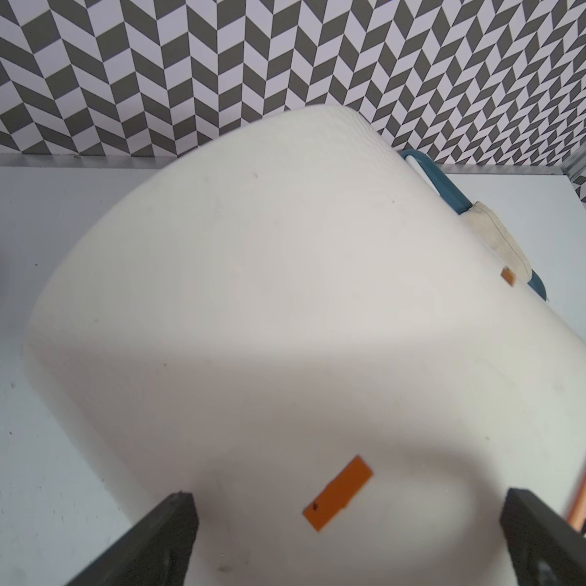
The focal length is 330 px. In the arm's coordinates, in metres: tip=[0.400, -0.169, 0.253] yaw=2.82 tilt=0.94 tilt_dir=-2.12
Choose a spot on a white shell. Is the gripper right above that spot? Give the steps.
White shell: pixel (293, 305)
Where the gripper would land: (331, 497)
Offset right in the picture ≈ -0.014 m
Offset up in the picture ≈ 0.054 m
Picture right, in the arm's axes = (cos(yaw), sin(yaw)) = (cos(2.82), sin(2.82)) = (-0.949, 0.316)
Picture up, in the arm's axes = (-sin(yaw), cos(yaw)) = (-0.316, -0.949)
Move = offset right × picture right + offset up × picture up = -0.014 × (-0.949, 0.316) + 0.054 × (-0.316, -0.949) = (-0.004, -0.056) m
New position = tip + move = (0.400, -0.169) + (-0.004, -0.056) = (0.396, -0.225) m
Distance to move = √((-0.004)² + (-0.056)²) = 0.056 m
Lined up (within 0.02 m)? 0.056 ≥ 0.02, so no
